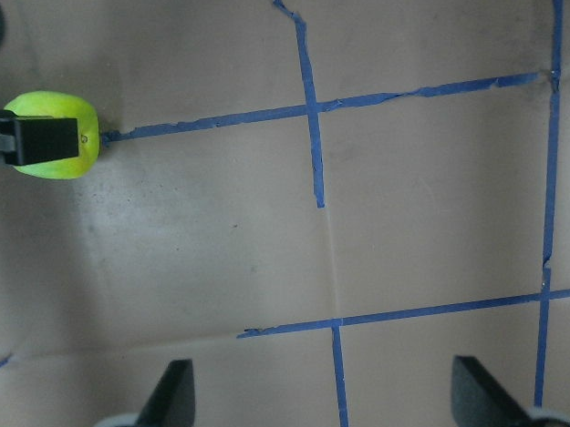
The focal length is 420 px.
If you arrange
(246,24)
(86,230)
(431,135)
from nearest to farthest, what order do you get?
1. (246,24)
2. (431,135)
3. (86,230)

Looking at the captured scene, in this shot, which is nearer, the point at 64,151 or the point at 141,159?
the point at 64,151

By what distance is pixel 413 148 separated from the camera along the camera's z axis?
0.421m

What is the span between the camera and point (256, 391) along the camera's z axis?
0.506m

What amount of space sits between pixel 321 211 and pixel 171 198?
0.508 ft

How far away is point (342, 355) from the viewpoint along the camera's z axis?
1.611 ft

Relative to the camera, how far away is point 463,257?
45.5 centimetres

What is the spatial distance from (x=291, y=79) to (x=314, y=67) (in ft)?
0.079

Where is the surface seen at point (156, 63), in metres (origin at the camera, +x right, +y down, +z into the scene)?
(-0.121, -0.141, 0.397)

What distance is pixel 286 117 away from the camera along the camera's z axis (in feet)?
1.351

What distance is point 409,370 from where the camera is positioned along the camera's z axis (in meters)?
0.497

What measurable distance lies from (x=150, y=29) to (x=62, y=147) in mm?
145

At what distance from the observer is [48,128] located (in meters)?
0.301

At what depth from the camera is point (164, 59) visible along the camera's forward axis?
1.300 feet

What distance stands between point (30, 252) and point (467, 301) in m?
0.480

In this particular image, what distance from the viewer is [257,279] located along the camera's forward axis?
18.21 inches

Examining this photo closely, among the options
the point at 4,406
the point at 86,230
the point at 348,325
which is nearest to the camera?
the point at 86,230

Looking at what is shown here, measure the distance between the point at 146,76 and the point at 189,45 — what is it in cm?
5.1

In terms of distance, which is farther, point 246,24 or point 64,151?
point 246,24

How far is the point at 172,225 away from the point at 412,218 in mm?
252

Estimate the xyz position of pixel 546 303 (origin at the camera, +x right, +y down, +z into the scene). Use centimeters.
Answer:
(29.7, 10.3, 47.2)

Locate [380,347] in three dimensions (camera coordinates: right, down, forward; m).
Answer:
(0.111, 0.156, 0.488)

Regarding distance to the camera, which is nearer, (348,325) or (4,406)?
(348,325)
